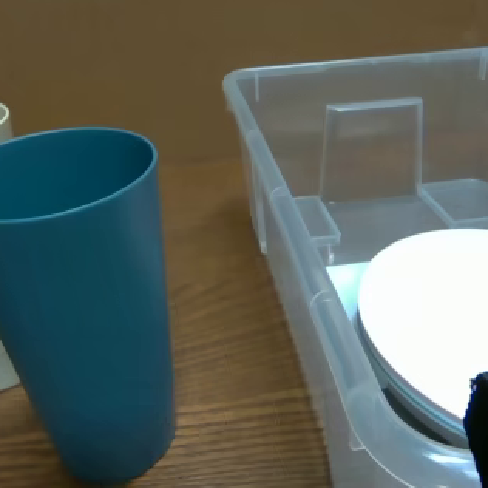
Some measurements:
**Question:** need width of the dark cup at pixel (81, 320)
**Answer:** roughly 7.4 centimeters

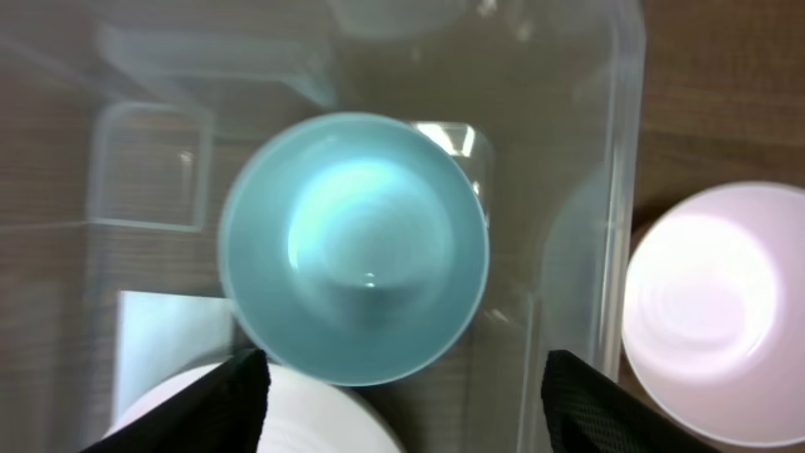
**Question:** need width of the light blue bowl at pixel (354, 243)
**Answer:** roughly 12.4 centimeters

